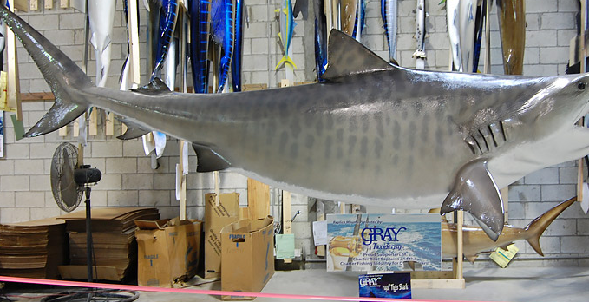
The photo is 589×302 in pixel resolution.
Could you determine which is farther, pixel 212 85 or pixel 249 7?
pixel 249 7

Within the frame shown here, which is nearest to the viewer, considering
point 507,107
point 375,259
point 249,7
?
point 507,107

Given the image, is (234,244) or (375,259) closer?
(375,259)

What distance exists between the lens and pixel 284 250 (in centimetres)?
451

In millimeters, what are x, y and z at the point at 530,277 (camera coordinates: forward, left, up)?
(4267, -2347, -1255)

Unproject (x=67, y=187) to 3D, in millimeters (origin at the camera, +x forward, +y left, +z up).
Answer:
(3408, 1771, -281)

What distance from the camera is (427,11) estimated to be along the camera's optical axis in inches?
186

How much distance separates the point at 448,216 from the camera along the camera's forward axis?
4.67 metres

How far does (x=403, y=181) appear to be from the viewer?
69 centimetres

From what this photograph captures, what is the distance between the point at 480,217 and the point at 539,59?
15.6 feet

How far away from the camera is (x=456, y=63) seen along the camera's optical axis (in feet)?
9.40

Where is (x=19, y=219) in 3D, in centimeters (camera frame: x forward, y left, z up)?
(503, 316, -78)

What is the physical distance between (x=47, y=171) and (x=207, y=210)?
210cm

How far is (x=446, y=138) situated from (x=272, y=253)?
3.90m

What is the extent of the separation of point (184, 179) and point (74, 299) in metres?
1.50

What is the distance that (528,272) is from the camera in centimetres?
449

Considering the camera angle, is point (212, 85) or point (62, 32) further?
point (62, 32)

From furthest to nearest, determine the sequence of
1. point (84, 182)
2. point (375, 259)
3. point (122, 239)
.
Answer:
point (122, 239), point (84, 182), point (375, 259)

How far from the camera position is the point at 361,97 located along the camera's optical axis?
2.36 feet

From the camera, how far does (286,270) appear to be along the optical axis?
4.74 m

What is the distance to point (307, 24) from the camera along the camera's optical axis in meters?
4.87

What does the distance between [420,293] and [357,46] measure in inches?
135

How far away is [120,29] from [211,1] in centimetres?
365
